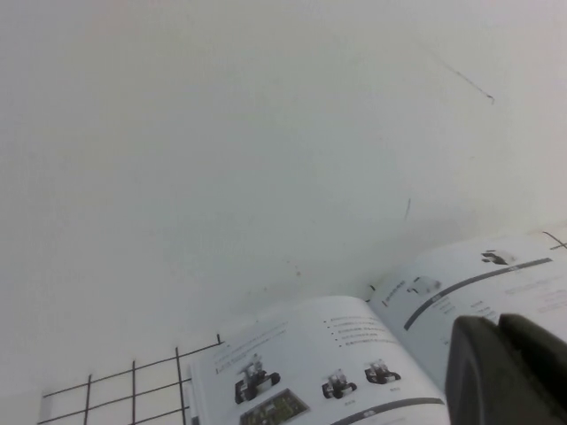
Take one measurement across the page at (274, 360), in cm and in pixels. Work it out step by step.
Physical size ≈ 22.5 cm
Opposite edges: (197, 360), (413, 360)
Apparent size = 413 - 197 = 216 px
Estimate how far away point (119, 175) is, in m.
0.486
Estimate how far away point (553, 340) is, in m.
0.097
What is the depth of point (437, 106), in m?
0.555
